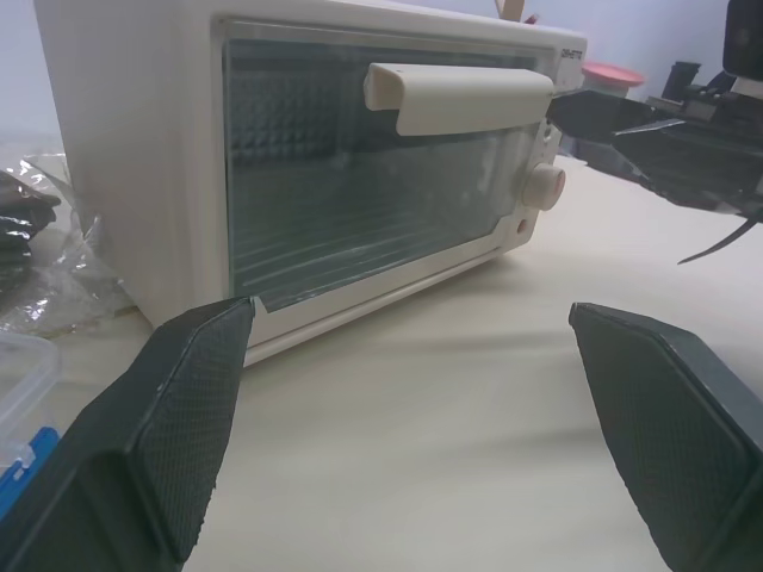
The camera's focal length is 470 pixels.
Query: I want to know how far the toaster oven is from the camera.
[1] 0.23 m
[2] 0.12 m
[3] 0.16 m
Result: 3
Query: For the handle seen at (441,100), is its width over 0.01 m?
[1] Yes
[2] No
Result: 1
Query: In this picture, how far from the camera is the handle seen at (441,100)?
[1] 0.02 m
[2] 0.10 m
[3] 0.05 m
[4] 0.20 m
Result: 4
